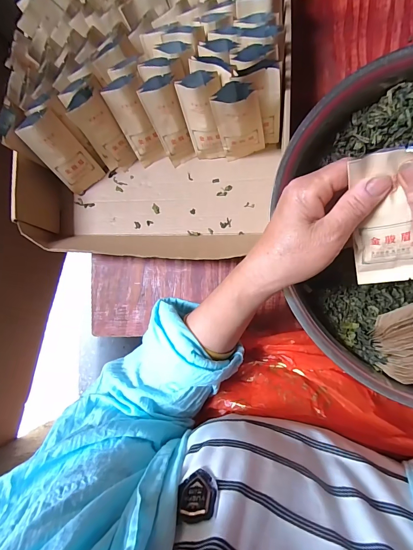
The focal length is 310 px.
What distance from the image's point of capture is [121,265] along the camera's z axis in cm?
43.0

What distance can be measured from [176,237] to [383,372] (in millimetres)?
277

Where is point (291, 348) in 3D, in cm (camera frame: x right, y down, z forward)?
(9.4, 8.1, 34.4)

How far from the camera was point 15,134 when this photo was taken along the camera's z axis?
353 mm

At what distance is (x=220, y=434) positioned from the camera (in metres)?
0.246

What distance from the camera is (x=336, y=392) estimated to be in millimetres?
324

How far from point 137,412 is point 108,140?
0.320 meters

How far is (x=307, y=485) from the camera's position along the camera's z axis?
226 mm

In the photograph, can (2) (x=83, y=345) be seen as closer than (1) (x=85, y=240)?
No

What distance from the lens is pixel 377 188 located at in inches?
9.00

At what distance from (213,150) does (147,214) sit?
121 millimetres

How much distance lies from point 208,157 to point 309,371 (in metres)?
0.296

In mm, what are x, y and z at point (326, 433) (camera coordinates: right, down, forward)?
(106, 140, 275)

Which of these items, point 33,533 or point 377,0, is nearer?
point 33,533

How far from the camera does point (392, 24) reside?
399 millimetres

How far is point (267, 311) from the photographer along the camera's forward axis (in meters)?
0.400

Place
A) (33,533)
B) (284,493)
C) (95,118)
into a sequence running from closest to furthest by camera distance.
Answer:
1. (33,533)
2. (284,493)
3. (95,118)

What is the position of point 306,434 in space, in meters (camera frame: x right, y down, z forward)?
(0.086, 0.137, 0.268)

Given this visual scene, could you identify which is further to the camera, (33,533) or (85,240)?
(85,240)

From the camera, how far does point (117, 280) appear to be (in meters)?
0.430

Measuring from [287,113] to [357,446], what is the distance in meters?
0.326

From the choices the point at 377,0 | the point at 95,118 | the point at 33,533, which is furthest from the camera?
the point at 377,0

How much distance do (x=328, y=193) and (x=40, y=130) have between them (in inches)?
12.62
